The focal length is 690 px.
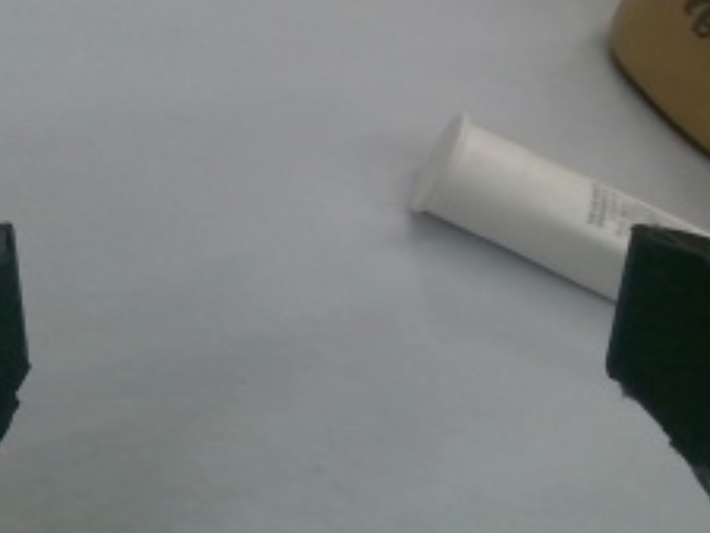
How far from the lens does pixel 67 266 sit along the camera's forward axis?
0.144 m

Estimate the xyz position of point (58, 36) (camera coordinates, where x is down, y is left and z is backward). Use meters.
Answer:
(-0.064, 0.081, -0.177)

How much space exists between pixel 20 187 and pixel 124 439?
65 mm

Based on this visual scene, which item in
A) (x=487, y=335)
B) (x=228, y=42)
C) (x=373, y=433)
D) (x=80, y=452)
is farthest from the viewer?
(x=228, y=42)

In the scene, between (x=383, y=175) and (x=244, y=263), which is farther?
(x=383, y=175)

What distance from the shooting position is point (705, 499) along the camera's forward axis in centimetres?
16.8

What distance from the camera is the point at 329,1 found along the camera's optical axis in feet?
0.722

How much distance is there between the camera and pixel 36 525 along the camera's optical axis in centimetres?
11.7

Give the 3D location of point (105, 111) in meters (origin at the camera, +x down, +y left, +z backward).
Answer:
(-0.040, 0.064, -0.169)

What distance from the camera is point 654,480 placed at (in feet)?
0.545

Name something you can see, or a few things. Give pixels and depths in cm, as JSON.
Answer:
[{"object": "tube", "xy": [541, 203], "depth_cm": 17.1}]

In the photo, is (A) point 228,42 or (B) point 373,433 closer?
(B) point 373,433

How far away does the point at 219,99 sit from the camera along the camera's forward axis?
0.183 m

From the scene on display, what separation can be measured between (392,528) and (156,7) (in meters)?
0.154

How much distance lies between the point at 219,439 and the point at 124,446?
1.9 cm

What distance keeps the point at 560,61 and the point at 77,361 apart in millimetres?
185

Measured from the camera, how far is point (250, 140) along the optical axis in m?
0.180

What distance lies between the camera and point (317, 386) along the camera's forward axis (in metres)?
0.150
